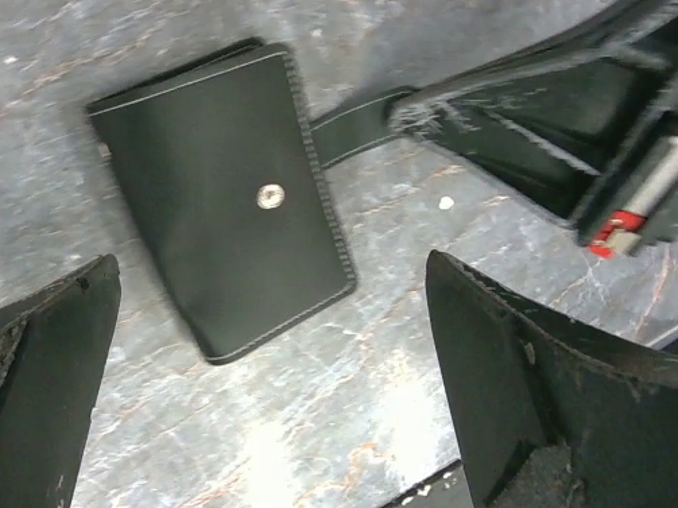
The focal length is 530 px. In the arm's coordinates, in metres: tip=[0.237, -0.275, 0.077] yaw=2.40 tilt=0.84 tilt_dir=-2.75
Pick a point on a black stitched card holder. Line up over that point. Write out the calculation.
Black stitched card holder: pixel (214, 163)
Where the gripper would land: (217, 242)
Gap right in the image ≈ -0.001 m
Gap up in the image ≈ 0.029 m
Image right, in the arm's axes = (cos(yaw), sin(yaw)) = (cos(2.40), sin(2.40)) = (-0.737, 0.675)
Image up, in the arm's axes = (-sin(yaw), cos(yaw)) = (-0.675, -0.737)
Move = gap right × image right + gap up × image up = -0.001 × (-0.737, 0.675) + 0.029 × (-0.675, -0.737) = (-0.019, -0.022) m
Target = tip + move = (0.237, -0.275) + (-0.019, -0.022) = (0.218, -0.297) m
Length of the move = √((-0.019)² + (-0.022)²) = 0.029 m
Lined up already (within 0.02 m)? 0.029 ≥ 0.02, so no
